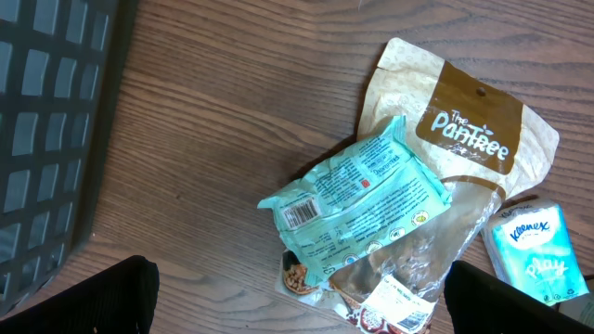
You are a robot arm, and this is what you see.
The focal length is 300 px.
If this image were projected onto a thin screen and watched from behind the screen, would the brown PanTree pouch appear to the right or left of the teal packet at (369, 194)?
left
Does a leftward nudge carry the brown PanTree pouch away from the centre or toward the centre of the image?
toward the centre
